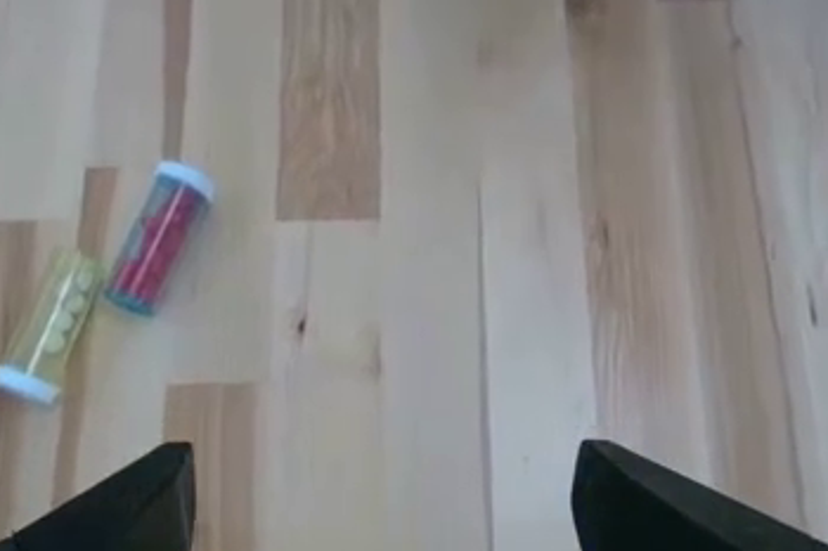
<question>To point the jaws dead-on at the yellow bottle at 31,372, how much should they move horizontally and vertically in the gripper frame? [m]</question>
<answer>left 0.125 meters, then down 0.061 meters</answer>
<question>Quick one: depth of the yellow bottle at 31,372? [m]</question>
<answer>0.307 meters</answer>
